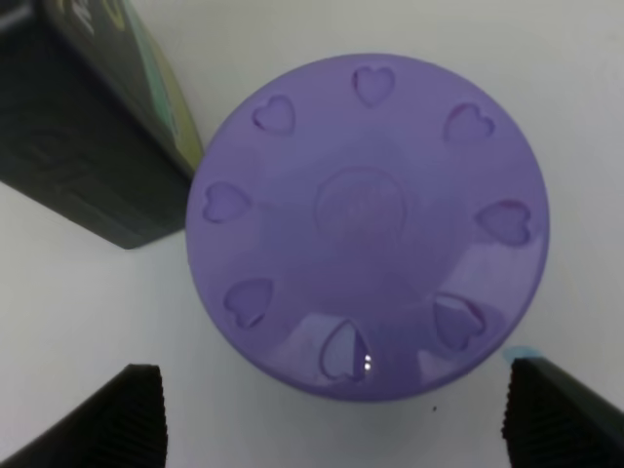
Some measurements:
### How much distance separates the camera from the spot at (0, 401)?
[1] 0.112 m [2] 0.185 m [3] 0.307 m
[2]

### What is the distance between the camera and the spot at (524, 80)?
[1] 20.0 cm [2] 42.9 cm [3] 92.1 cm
[1]

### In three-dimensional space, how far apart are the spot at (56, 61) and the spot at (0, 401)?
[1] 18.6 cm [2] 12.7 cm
[2]

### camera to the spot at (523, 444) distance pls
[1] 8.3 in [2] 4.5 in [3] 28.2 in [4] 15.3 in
[2]

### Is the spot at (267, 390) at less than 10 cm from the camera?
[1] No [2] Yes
[1]

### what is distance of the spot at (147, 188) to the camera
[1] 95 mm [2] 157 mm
[2]

